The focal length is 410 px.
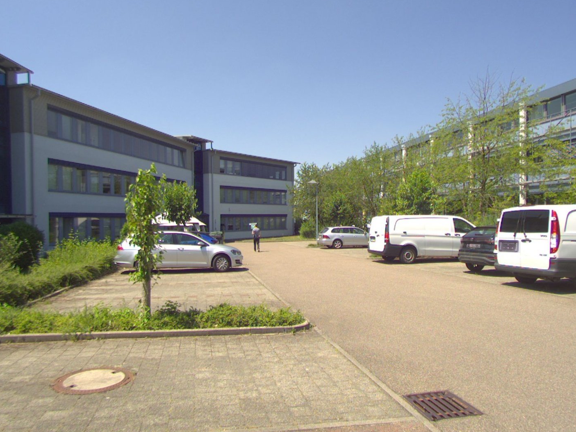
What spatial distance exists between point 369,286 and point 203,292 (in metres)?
4.09

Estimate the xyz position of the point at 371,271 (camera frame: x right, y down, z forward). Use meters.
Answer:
(2.71, 1.73, 13.43)

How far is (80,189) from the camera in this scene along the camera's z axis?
27.6m

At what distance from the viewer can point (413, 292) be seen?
9.28m

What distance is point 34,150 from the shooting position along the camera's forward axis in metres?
23.4

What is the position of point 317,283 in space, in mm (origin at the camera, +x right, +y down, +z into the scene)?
(768, 1736, 10937)

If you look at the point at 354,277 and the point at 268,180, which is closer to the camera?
the point at 354,277

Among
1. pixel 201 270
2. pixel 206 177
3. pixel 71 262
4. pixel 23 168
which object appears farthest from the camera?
pixel 206 177

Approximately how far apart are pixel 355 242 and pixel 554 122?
13.2 m

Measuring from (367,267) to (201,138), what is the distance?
3354cm

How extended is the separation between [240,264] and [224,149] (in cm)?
3066

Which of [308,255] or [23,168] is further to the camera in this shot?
[23,168]

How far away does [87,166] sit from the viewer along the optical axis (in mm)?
27480

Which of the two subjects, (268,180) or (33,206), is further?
(268,180)

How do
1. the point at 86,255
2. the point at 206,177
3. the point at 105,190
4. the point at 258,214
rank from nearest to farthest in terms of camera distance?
1. the point at 86,255
2. the point at 105,190
3. the point at 206,177
4. the point at 258,214

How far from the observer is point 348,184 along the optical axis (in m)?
37.9

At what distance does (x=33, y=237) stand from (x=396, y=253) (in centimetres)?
1669

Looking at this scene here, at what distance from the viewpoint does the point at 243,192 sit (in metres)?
49.3

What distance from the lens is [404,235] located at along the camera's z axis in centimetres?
1604

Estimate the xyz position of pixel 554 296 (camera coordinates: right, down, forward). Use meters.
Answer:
(5.39, 1.57, 8.43)

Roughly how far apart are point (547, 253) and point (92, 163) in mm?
27350

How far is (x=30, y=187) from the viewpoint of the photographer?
23.0 metres

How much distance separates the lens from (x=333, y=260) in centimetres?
1731
